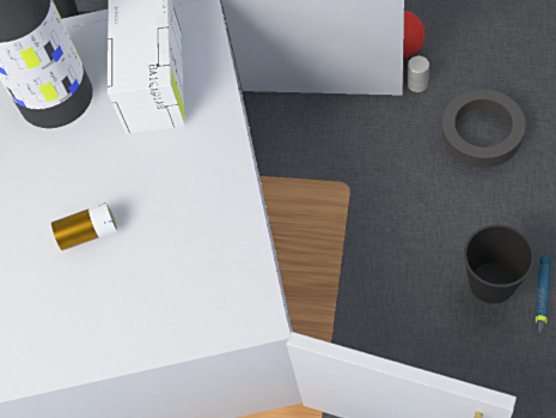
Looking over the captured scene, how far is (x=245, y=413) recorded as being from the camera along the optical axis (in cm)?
110.6

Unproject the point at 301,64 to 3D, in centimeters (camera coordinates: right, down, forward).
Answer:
(3.2, -19.5, 126.3)

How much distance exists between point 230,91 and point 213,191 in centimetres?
13.1

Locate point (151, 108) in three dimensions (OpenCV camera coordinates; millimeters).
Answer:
(-138, -109, 1024)

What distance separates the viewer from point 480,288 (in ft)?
3.621

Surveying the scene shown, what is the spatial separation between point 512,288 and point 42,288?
20.81 inches

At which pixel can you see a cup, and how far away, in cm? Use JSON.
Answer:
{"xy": [498, 261], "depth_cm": 116.3}

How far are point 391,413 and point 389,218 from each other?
29.4cm

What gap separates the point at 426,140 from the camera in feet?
4.158

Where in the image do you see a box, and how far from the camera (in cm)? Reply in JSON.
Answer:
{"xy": [145, 60], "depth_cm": 101.0}

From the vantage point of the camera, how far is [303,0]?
45.29 inches

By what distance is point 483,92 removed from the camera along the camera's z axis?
126.6cm

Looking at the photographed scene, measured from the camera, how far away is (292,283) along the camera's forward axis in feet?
3.893

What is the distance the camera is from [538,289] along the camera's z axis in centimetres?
113.9

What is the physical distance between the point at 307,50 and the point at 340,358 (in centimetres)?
48.1

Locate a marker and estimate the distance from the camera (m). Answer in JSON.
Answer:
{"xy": [543, 292], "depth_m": 1.132}

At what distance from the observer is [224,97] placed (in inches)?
42.25
